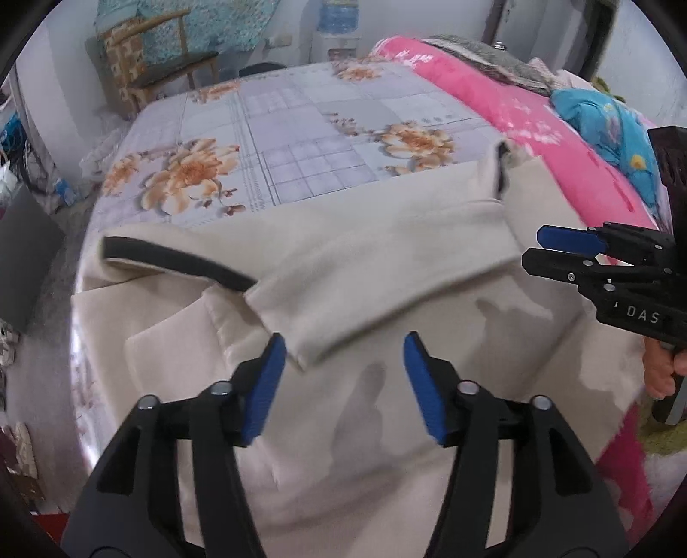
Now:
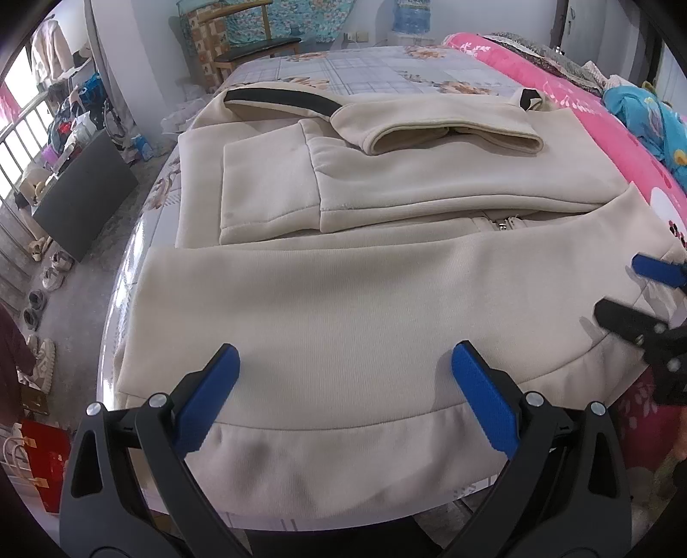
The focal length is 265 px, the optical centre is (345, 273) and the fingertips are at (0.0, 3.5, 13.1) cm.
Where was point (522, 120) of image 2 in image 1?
[497, 221]
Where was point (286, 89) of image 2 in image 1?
[175, 248]
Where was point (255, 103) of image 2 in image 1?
[142, 263]
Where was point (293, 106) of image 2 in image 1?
[189, 274]
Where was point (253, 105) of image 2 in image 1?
[140, 266]
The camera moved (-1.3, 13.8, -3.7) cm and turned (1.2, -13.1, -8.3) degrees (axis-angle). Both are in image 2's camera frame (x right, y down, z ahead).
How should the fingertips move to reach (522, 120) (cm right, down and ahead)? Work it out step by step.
Same point in image 1: (497, 221)
Lens distortion: too large to triangulate
Depth ≈ 18.7 cm
Right of the camera ≈ 17.7 cm
Down from the camera ≈ -15.3 cm
Offset = (right, down, depth) - fingertips = (17.7, -15.3, 18.7) - (0.0, 3.5, 13.1) = (17.7, -18.8, 5.6) cm
Between the fingers? no
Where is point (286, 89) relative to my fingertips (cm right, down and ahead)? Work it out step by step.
Same point in image 1: (175, 248)
Lens distortion: too large to triangulate
Depth ≈ 18.8 cm
Right of the camera ≈ -5.2 cm
Down from the camera ≈ -16.2 cm
Offset = (right, down, depth) - fingertips = (-5.2, -16.2, 18.8) - (0.0, 3.5, 13.1) = (-5.2, -19.7, 5.7) cm
Between the fingers? no
